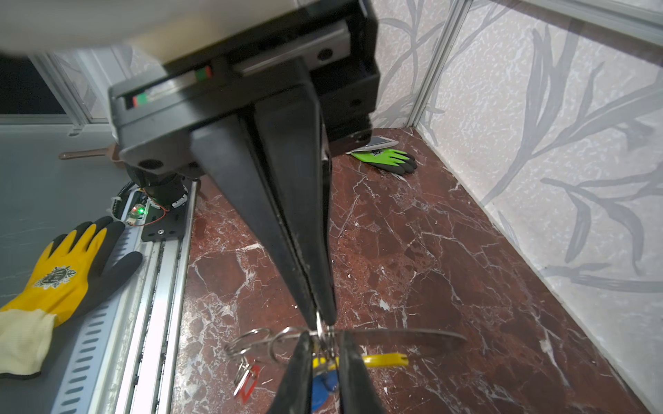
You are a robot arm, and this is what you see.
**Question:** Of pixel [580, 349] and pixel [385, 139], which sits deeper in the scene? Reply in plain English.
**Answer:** That's pixel [385, 139].

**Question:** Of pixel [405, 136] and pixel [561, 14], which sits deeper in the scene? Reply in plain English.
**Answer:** That's pixel [405, 136].

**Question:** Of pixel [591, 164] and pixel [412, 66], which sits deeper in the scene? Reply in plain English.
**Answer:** That's pixel [412, 66].

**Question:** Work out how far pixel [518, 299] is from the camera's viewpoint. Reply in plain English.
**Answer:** Somewhere near 46.7 centimetres.

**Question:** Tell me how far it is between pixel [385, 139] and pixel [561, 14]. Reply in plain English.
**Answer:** ~41.6 centimetres

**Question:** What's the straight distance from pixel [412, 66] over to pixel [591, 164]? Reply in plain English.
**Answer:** It comes to 51.9 centimetres.

